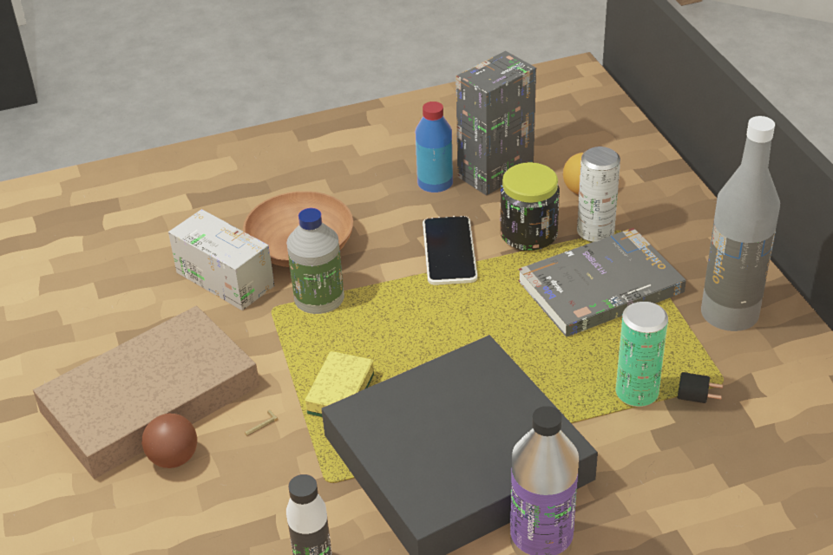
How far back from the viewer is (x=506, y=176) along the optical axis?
1.793m

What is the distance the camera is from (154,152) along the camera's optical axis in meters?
2.046

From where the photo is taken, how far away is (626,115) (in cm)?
207.6

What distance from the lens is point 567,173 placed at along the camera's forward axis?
1897mm

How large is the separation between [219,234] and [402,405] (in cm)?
39.5

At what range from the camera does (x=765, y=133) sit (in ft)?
4.977

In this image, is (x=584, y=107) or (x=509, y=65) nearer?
(x=509, y=65)

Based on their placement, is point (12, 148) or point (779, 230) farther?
point (12, 148)

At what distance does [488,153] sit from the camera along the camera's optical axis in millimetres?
1882

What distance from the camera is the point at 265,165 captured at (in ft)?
6.593

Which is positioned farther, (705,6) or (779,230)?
(705,6)

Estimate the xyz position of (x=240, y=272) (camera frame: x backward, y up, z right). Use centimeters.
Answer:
(-172.2, 0.6, -23.3)

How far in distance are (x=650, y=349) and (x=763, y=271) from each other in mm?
218

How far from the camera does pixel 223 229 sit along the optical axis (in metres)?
1.773

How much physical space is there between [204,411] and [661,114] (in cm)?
92.3

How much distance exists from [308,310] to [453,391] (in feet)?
0.922

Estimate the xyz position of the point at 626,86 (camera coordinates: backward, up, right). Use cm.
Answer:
(-219.5, 32.4, 35.5)
